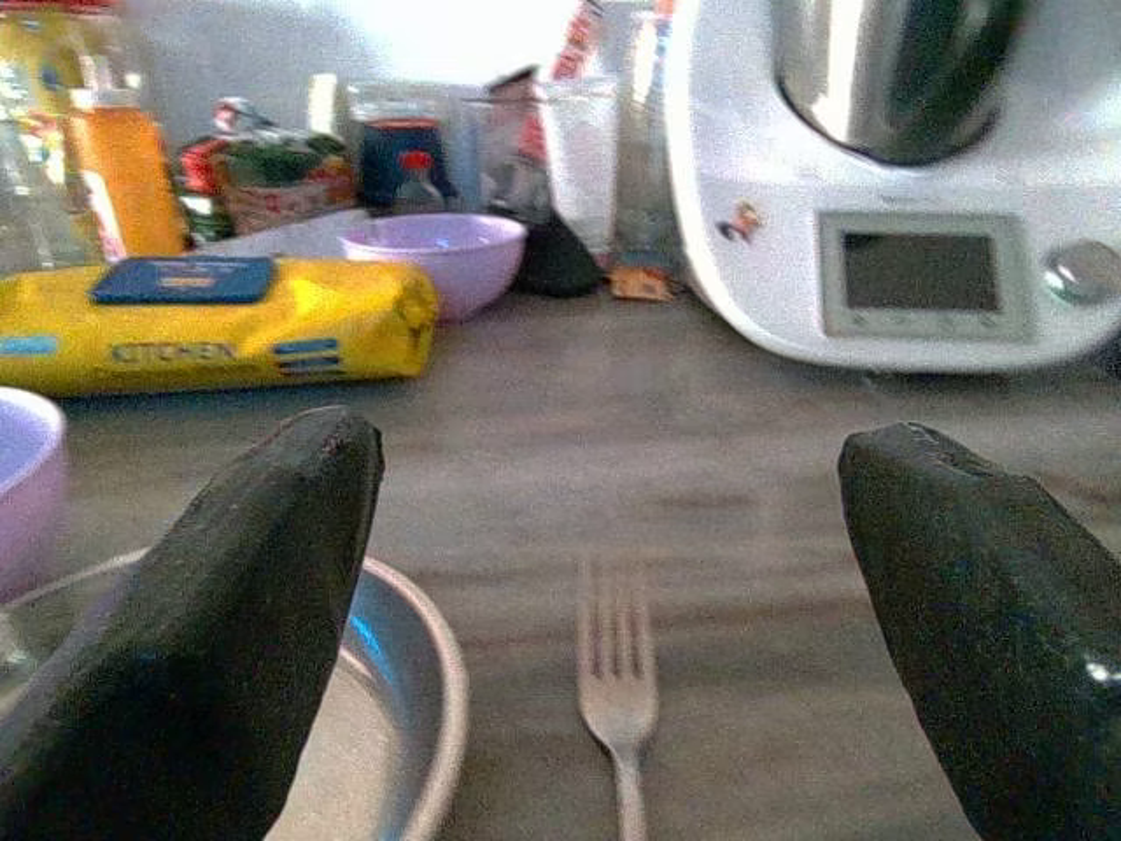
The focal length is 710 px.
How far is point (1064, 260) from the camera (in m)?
0.396
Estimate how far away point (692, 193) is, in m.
0.431
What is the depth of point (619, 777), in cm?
18.0
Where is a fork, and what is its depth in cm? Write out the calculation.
Pixel: (619, 692)
Edge pixels: (577, 700), (659, 700)
Apparent span = 659 − 577 = 82 px
Physical span ≈ 2.4 cm
Distance = focal length × physical span ÷ apparent span = 710 × 2.4 ÷ 82 = 20.8 cm
